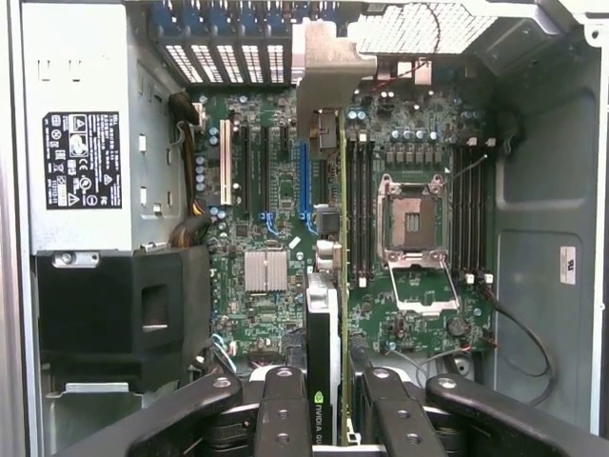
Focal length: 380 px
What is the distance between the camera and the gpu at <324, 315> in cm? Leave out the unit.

12.6

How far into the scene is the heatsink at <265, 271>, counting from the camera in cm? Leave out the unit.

39.3

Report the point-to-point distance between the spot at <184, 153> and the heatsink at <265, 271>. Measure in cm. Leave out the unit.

14.5

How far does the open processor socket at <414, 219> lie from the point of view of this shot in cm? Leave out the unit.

40.2

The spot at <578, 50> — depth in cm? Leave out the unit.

27.6

